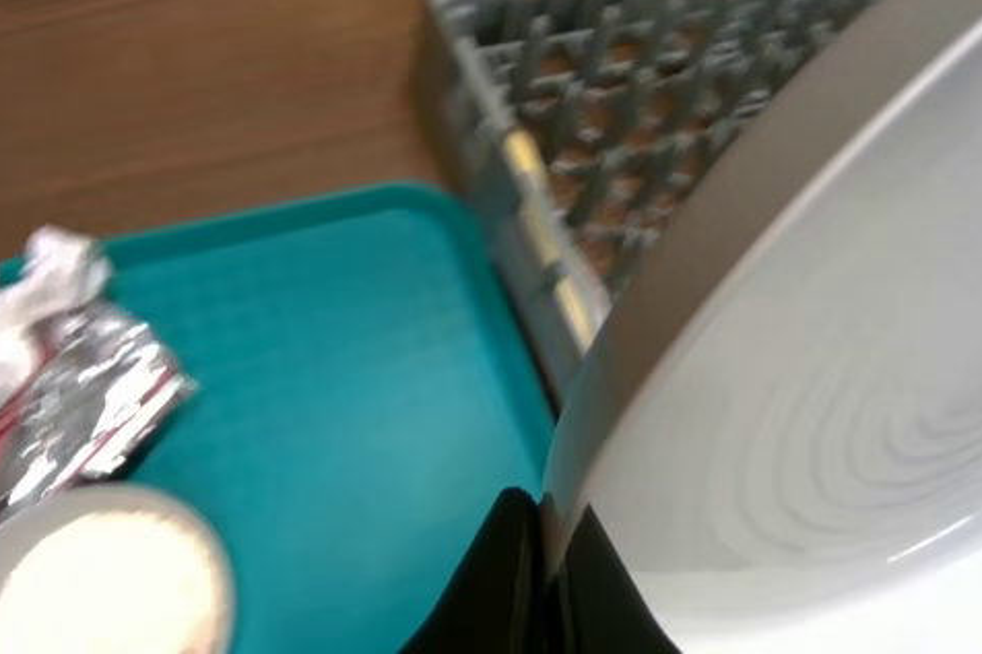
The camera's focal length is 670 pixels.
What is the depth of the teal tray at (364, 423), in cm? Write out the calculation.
Real size ~ 22.5 cm
Opposite edges: (136, 466), (540, 389)
Size in the image = sqrt((540 - 136)**2 + (466 - 389)**2) = 411 px
Depth = focal length * real size / size in the image = 670 * 22.5 / 411 = 36.7 cm
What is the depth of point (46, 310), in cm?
33.1
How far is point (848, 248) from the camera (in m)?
0.090
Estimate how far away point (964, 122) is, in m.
0.082
